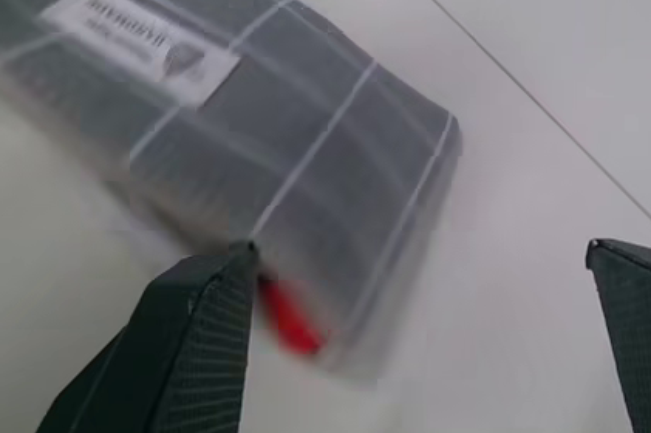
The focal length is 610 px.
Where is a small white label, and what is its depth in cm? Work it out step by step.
Position in the image: (152, 47)
Edge pixels: (60, 0), (219, 85)
Size in pixels = √((219 - 60)² + (85 - 0)²) = 180 px
Physical size ≈ 5.1 cm
Depth = focal length · physical size / size in pixels = 610 · 5.1 / 180 = 17.3 cm
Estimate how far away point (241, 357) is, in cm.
9.3
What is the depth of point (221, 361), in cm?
8.1
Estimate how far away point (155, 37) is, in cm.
18.1
